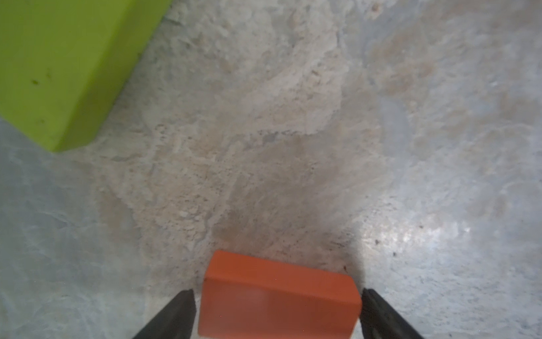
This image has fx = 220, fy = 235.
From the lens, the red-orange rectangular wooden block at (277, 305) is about 8.2 cm away.
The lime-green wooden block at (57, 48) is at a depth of 6.3 cm.
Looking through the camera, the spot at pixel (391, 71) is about 7.3 cm away.
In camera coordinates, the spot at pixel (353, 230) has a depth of 9.0 cm.
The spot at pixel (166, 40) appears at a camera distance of 7.5 cm.
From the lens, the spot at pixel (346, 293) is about 8.5 cm away.
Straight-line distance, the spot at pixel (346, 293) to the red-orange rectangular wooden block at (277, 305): 2.7 cm.
